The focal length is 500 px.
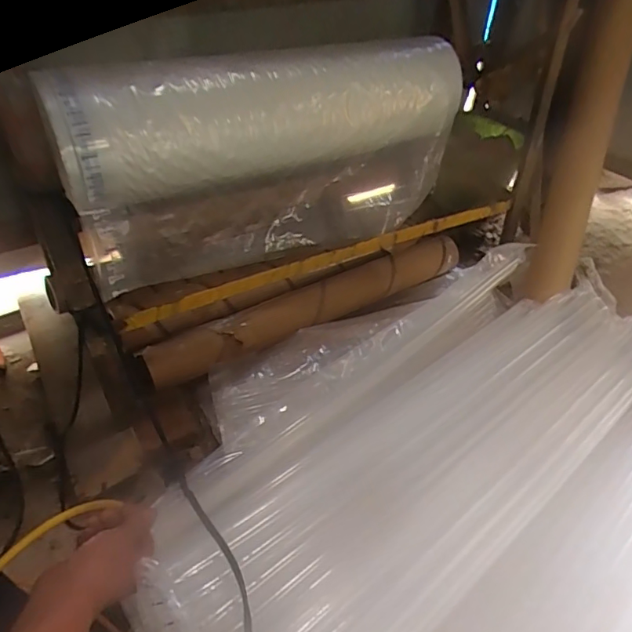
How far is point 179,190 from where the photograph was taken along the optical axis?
850 millimetres

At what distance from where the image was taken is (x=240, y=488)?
59.6cm

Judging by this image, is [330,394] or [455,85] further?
[455,85]

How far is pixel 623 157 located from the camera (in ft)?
4.04

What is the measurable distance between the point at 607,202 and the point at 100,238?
134.3 cm

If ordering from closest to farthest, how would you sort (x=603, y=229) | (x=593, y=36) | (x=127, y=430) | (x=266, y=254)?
(x=127, y=430)
(x=266, y=254)
(x=593, y=36)
(x=603, y=229)

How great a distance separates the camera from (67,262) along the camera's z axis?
27.20 inches

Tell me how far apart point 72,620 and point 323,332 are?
0.79 m

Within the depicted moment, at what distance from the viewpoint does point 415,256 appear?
1.25m

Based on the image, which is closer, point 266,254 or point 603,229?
point 266,254

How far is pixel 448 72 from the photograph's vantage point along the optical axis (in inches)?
40.12

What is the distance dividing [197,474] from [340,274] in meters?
0.72

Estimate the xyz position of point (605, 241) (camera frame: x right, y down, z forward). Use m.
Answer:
(0.782, -0.202, 1.340)

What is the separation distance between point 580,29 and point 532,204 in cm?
38.9

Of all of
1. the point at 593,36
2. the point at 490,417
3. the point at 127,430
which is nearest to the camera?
the point at 490,417

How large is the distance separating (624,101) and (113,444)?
4.314 feet

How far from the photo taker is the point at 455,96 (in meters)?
1.06

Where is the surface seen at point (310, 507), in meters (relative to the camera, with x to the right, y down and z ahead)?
(-0.005, 0.187, 0.483)

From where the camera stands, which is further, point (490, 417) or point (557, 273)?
point (557, 273)

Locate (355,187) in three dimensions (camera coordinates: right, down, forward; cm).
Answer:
(8.8, -28.8, 110.7)

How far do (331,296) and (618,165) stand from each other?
2.667ft

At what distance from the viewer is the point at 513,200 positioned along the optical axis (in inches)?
49.68

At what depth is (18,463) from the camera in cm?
90.5
